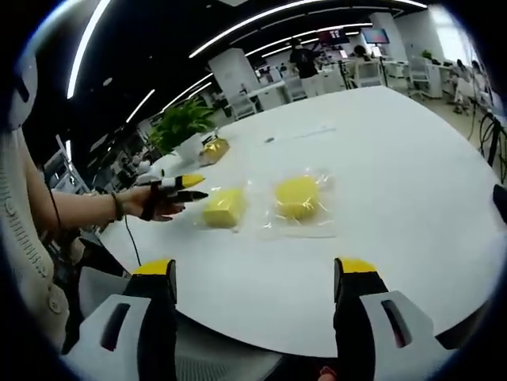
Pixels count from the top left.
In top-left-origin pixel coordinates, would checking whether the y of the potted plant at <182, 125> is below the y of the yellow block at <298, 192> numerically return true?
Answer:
yes
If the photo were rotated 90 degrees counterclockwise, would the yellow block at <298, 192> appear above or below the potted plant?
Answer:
above
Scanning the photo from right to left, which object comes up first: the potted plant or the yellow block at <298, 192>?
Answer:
the yellow block
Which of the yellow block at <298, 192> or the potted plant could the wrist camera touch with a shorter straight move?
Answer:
the yellow block
